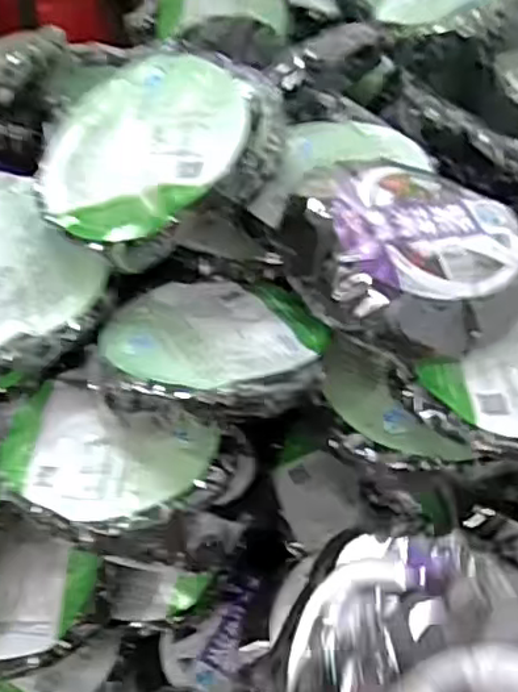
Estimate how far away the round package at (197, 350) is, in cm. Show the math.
Endpoints: (98, 334), (319, 382)
True size ≈ 15.8 cm
Size in the image = sqrt((319 - 98)^2 + (382 - 334)^2) = 226 px
Focal length ≈ 750 px
Distance = focal length * true size / size in the image = 750 * 15.8 / 226 = 52.4 cm
